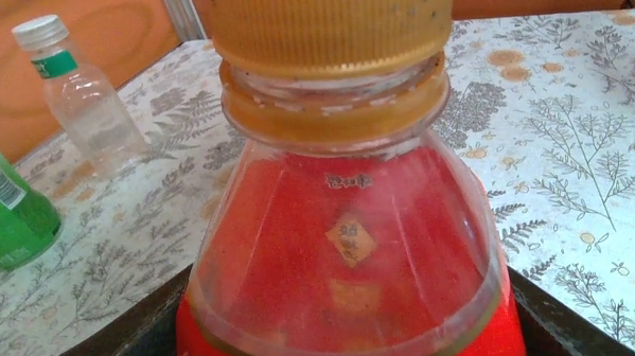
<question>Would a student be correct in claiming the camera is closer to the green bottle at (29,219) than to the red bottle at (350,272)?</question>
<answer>no</answer>
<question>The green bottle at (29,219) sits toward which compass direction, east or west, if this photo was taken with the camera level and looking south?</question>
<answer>east</answer>
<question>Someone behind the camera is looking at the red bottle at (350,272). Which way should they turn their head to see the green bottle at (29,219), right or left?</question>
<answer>left</answer>
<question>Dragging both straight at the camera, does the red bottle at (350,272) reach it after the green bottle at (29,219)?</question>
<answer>no</answer>
